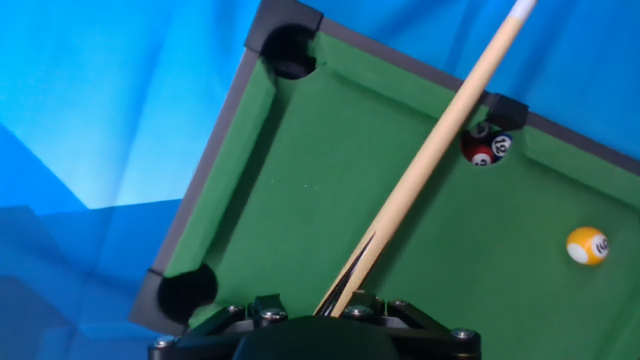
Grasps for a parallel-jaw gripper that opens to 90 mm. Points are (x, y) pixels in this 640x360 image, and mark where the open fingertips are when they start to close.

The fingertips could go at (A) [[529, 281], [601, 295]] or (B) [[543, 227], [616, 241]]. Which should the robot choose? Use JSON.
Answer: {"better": "B", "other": "misses"}

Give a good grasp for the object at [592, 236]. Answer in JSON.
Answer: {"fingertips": [[541, 230], [616, 247]]}

